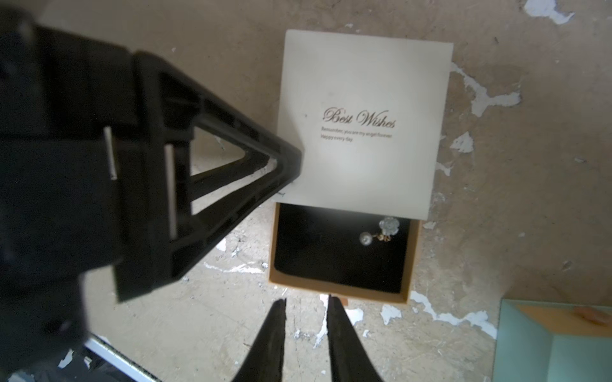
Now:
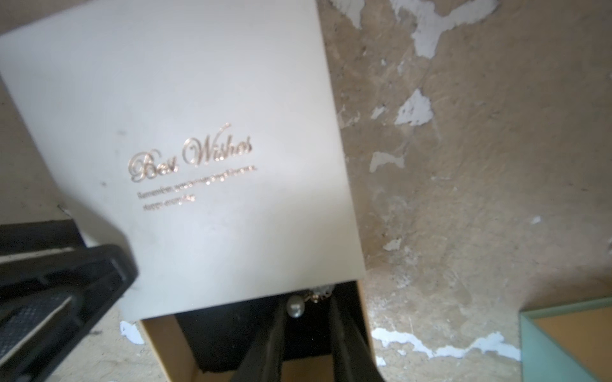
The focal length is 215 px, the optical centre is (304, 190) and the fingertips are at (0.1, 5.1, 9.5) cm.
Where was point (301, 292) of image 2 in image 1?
[374, 227]
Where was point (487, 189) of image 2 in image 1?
[495, 205]
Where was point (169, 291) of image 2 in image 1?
[310, 190]
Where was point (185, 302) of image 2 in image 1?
[315, 200]
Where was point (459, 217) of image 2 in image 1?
[475, 218]
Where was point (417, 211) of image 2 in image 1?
[450, 206]
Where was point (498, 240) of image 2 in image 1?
[496, 241]
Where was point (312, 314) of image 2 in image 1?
[374, 248]
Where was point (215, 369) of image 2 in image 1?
[283, 271]
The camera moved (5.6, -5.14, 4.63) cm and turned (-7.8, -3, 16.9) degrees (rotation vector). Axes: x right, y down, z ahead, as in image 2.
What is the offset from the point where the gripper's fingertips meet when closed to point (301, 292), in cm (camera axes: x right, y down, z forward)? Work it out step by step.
In image 1: (374, 227)
Lens distortion: small
With the camera's turn undone = (374, 227) rotated by (7.8, 3, -16.9) degrees = (390, 174)
Parallax in y = 174 − 292 = -118 px
Pixels from centre = 174 − 190 = -16 px
Depth = (focal length × move down − pixels from centre × move ahead) / parallax = (215 × (-5.14) − (-16) × 4.63) / (-118) = (-1105.1 − (-74.08)) / (-118) = -1031.02 / (-118) = 8.7 cm
Right of the camera ≈ -0.1 cm
Down from the camera ≈ 3.9 cm
From the fingertips = (right, down, depth) − fingertips = (-0.1, 3.9, 8.7) − (0.1, 5.1, 9.5) = (-0.2, -1.2, -0.8) cm
Would the fingertips close on that exact spot? maybe
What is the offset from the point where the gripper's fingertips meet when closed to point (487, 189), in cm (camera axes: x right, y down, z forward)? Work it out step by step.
In image 1: (495, 205)
Lens distortion: small
With the camera's turn undone = (495, 205) rotated by (7.8, 3, -16.9) degrees = (511, 114)
Parallax in y = 114 − 189 = -75 px
Pixels from centre = 114 − 190 = -76 px
Depth = (focal length × move down − pixels from centre × move ahead) / parallax = (215 × (-5.14) − (-76) × 4.63) / (-75) = (-1105.1 − (-351.88)) / (-75) = -753.22 / (-75) = 10.0 cm
Right of the camera = (x − centre x) × depth / focal length = (487 − 304) × 10.0 / 215 = 8.5 cm
Down from the camera = (y − centre y) × depth / focal length = (189 − 190) × 10.0 / 215 = 0.0 cm
From the fingertips = (right, down, depth) − fingertips = (8.5, 0.0, 10.0) − (0.1, 5.1, 9.5) = (8.4, -5.1, 0.5) cm
Would the fingertips close on that exact spot? no
